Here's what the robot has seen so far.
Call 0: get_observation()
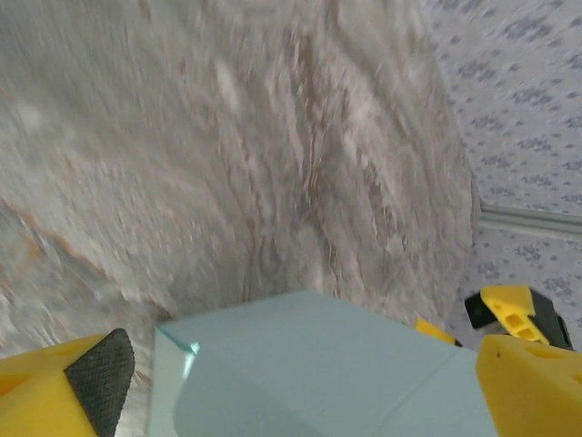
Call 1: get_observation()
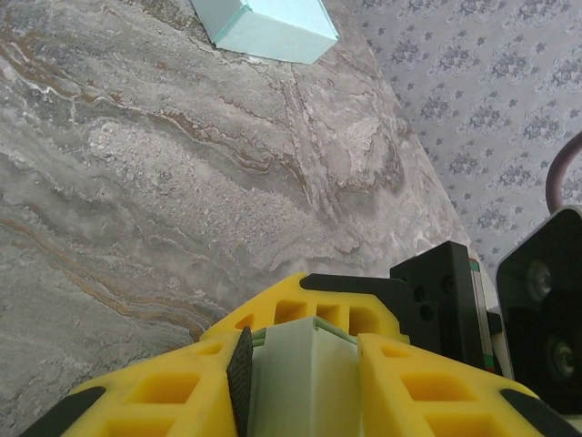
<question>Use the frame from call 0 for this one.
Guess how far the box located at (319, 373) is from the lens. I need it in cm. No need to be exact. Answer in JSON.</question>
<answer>{"answer_cm": 19}</answer>
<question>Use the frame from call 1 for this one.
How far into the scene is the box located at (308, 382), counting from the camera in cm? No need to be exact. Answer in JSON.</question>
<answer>{"answer_cm": 8}</answer>
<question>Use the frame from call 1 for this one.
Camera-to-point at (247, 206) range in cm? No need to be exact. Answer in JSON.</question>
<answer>{"answer_cm": 24}</answer>
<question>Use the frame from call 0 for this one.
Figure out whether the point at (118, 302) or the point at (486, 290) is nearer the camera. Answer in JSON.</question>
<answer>{"answer": "point at (118, 302)"}</answer>
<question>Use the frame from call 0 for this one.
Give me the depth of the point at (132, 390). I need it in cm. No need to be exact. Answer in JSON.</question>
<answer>{"answer_cm": 22}</answer>
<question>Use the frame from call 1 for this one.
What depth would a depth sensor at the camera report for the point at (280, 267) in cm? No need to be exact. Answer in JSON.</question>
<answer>{"answer_cm": 24}</answer>
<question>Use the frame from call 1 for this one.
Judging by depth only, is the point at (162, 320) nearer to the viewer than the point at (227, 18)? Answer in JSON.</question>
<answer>{"answer": true}</answer>
